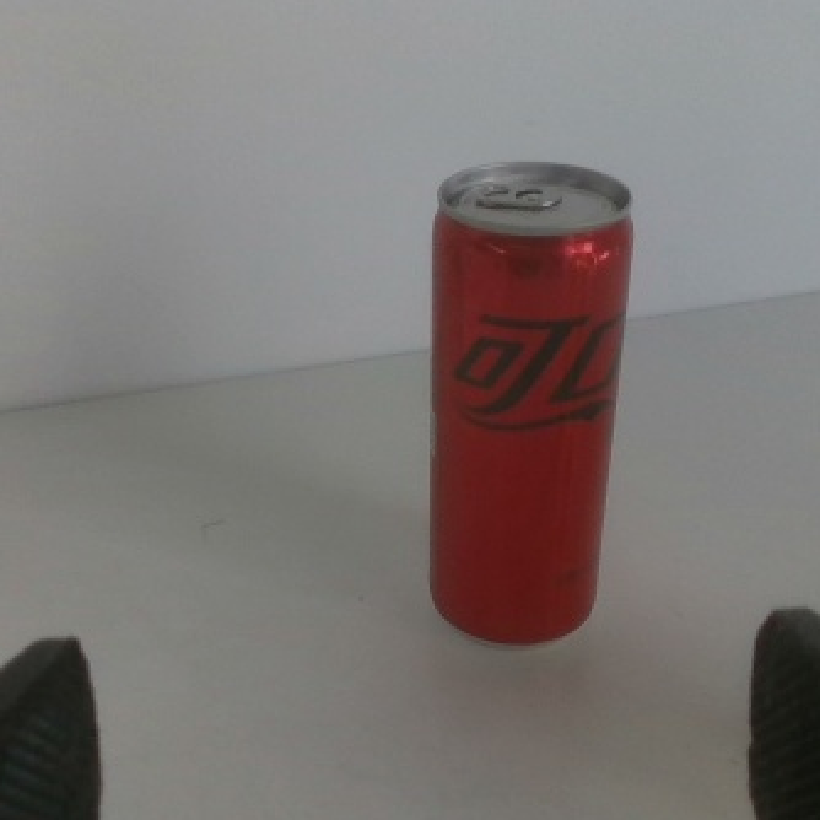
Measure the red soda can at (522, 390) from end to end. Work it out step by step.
Actual size ~ 15.3 cm
Endpoints: (506, 641), (538, 163)
Apparent size = sqrt((538 - 506)**2 + (641 - 163)**2) = 479 px
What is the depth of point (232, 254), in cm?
51.0
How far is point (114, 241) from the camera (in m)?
0.49
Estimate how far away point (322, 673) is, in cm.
36.4
